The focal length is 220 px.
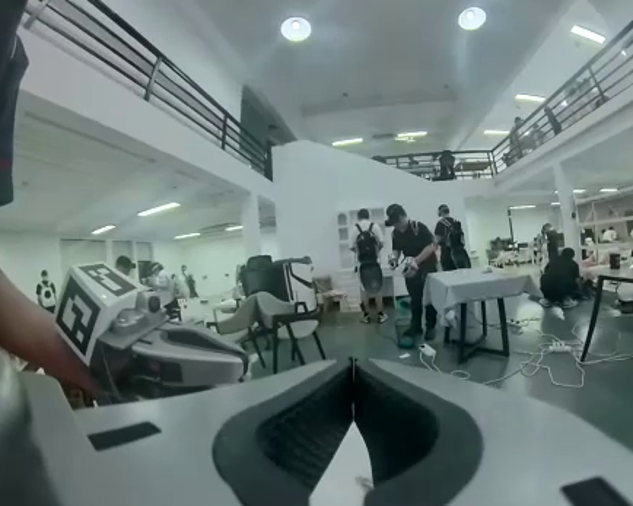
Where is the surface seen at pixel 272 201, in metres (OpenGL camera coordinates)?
(-1.003, 1.128, -4.864)

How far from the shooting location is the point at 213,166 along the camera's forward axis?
3.083 metres

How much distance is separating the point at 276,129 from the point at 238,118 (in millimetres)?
2458

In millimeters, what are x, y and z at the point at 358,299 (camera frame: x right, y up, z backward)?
(757, -871, -3973)

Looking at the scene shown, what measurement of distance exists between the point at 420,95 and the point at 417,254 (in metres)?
6.487

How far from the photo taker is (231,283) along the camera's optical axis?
681.0cm

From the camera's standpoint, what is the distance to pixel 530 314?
2136 mm

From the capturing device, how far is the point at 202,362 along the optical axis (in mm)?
176

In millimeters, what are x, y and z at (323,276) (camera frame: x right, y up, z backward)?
(129, -479, -4490)

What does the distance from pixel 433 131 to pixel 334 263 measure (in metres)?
7.513

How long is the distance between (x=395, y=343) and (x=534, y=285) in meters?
1.595

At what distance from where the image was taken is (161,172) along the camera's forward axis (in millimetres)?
3048

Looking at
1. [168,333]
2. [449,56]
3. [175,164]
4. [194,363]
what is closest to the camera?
[194,363]

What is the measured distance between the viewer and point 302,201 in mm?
4736

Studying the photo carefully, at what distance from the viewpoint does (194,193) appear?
14.124ft

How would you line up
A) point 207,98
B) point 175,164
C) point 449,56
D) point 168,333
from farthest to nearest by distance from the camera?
point 449,56 > point 207,98 > point 175,164 > point 168,333

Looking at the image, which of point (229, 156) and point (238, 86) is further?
point (238, 86)

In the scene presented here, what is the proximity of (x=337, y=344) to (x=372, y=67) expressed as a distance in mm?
6634

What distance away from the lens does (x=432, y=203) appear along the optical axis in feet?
13.703

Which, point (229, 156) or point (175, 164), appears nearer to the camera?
point (175, 164)

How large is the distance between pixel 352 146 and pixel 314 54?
4665 mm

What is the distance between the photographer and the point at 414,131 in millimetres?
7764
